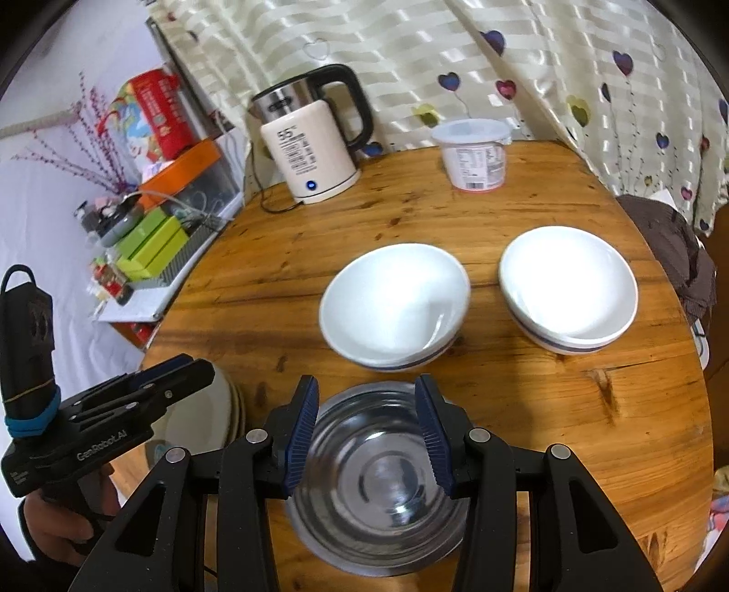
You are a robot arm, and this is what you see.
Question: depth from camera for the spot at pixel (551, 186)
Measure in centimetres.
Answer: About 31.7 cm.

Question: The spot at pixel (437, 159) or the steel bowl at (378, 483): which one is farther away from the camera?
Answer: The spot at pixel (437, 159).

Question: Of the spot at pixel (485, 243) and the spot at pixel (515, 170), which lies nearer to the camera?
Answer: The spot at pixel (485, 243).

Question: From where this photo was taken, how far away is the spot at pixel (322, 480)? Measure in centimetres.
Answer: About 16.9 cm.

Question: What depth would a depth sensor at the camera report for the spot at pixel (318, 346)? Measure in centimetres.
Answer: About 27.4 cm.

